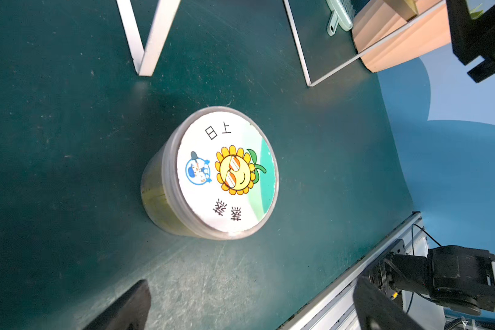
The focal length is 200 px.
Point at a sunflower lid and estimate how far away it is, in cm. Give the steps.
Location: (226, 164)
Edges: (200, 117), (253, 227)
Apparent size = √((253 − 200)² + (227 − 117)²) = 122 px
True size ≈ 7.2 cm
Depth = focal length × true size / apparent size = 200 × 7.2 / 122 = 11.8 cm
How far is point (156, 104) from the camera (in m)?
0.190
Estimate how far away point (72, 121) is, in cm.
15.0
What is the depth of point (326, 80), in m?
0.397
